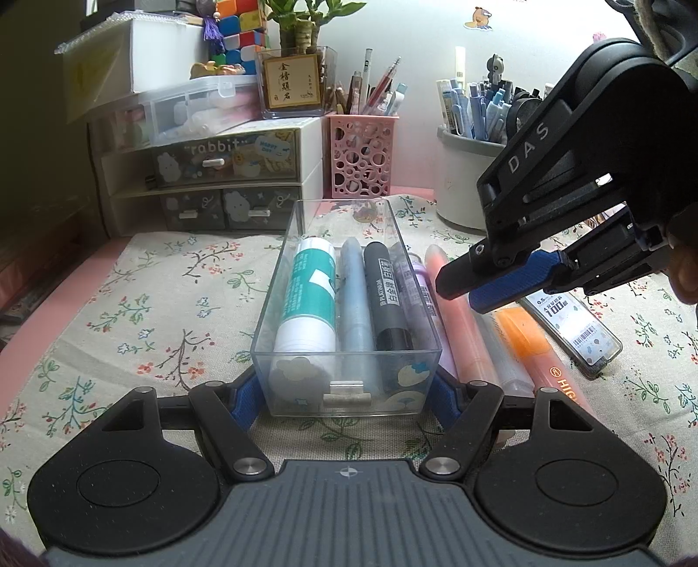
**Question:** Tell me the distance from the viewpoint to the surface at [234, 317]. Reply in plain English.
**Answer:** Seen from the camera, the surface at [234, 317] lies at a depth of 7.7 inches.

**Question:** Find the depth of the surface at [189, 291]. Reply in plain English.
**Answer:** The range from the camera to the surface at [189, 291] is 8.4 inches.

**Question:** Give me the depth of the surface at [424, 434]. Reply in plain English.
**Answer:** The z-distance from the camera to the surface at [424, 434] is 5.3 inches.

